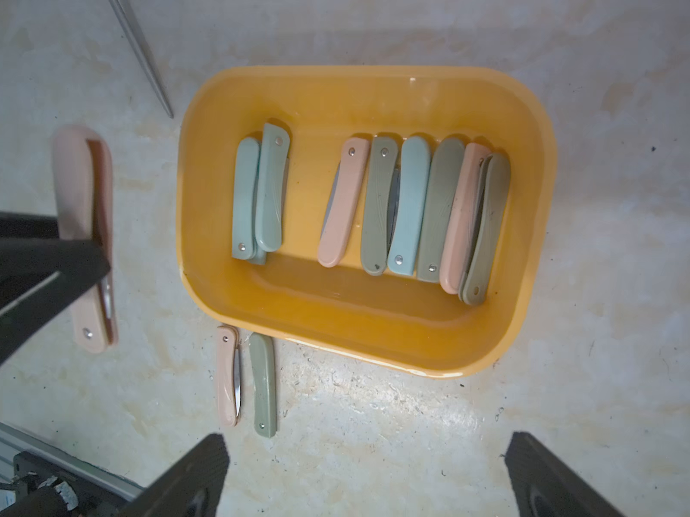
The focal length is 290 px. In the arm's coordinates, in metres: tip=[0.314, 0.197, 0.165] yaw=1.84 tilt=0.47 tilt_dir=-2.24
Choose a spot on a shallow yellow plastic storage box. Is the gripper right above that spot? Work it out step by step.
Shallow yellow plastic storage box: at (388, 320)
Going straight down, the gripper lands at: (423, 319)
Error right in the image ≈ -0.027 m
Error up in the image ≈ -0.002 m
Image right, in the arm's axes = (cos(yaw), sin(yaw)) = (cos(1.84), sin(1.84)) = (-0.266, 0.964)
Image up, in the arm's axes = (-sin(yaw), cos(yaw)) = (-0.964, -0.266)
Move = error right · image right + error up · image up = -0.027 · (-0.266, 0.964) + (-0.002) · (-0.964, -0.266) = (0.009, -0.025) m
New position = tip + move = (0.314, 0.197) + (0.009, -0.025) = (0.323, 0.172) m
Distance to move = √(0.009² + (-0.025)²) = 0.027 m
Lined up (within 0.02 m)? 0.027 ≥ 0.02, so no
